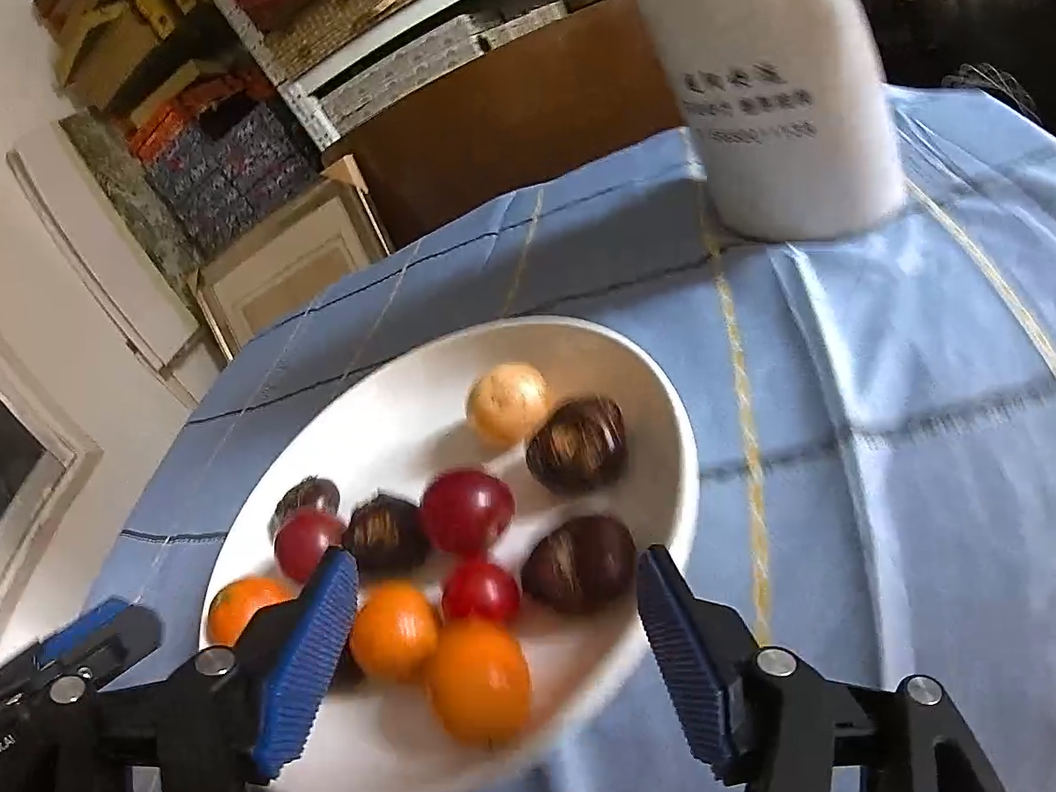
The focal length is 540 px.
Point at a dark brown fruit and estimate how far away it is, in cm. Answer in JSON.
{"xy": [576, 564], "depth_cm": 17.8}
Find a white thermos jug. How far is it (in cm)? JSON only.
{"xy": [759, 63], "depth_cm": 21.4}
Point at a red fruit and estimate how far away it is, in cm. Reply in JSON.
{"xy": [467, 511], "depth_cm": 21.4}
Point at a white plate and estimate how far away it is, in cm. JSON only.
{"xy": [406, 416], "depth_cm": 32.5}
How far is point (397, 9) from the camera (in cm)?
85.9
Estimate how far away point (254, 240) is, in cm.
124.6
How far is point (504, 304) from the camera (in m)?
0.40
